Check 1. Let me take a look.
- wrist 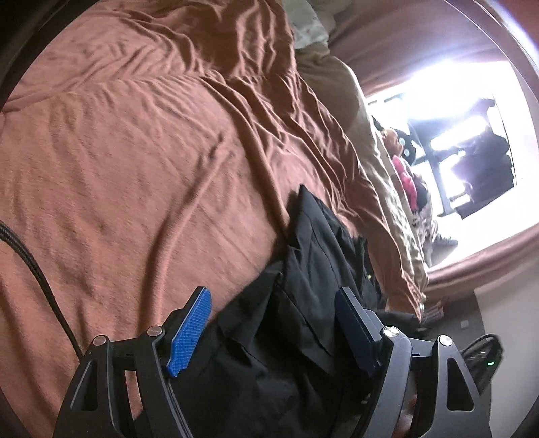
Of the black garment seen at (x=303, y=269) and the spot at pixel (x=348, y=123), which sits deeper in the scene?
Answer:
The spot at pixel (x=348, y=123) is further away.
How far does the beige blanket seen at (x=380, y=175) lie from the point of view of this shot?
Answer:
The beige blanket seen at (x=380, y=175) sits about 0.814m away.
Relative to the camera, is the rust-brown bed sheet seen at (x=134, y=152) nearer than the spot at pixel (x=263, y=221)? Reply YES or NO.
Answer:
YES
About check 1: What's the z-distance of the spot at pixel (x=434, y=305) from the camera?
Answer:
The spot at pixel (x=434, y=305) sits about 1.345m away.
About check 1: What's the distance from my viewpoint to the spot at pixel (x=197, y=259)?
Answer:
Around 0.172m.
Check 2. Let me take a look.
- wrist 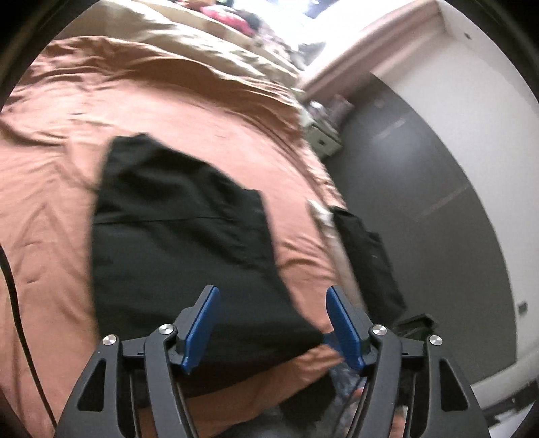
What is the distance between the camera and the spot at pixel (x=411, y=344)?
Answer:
The camera is 0.067m from the spot at pixel (x=411, y=344).
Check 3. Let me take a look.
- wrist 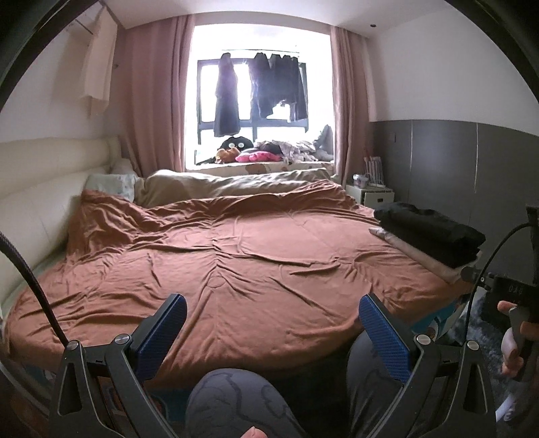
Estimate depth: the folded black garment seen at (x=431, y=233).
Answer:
Roughly 0.493m.
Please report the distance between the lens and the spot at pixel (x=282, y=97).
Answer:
1.907m, roughly.
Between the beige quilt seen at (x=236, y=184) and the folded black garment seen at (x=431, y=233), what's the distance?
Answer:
Around 1.155m, point to point.
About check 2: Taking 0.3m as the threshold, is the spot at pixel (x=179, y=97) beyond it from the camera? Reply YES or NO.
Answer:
YES
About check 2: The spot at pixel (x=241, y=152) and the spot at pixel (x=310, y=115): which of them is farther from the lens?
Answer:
The spot at pixel (x=310, y=115), it's more distant.
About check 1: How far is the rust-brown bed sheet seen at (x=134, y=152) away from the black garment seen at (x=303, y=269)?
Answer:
About 0.229m apart.
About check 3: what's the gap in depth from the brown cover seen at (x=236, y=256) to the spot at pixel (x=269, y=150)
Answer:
Looks like 1.338m.
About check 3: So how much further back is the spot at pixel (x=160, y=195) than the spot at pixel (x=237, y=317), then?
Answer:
The spot at pixel (x=160, y=195) is 0.751m farther back.
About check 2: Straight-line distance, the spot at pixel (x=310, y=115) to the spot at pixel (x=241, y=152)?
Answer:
It's about 1.119m.
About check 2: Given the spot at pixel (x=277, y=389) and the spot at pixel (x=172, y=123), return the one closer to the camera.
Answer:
I'd say the spot at pixel (x=277, y=389).
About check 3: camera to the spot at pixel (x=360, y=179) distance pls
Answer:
Its depth is about 1.711m.
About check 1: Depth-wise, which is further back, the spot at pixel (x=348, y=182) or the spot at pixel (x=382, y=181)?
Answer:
That would be the spot at pixel (x=382, y=181).
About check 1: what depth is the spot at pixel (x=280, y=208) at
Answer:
Its depth is about 0.284m.
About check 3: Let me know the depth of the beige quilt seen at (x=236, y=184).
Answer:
Roughly 1.337m from the viewpoint.
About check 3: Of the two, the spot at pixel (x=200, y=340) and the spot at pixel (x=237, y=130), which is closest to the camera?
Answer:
That would be the spot at pixel (x=200, y=340).
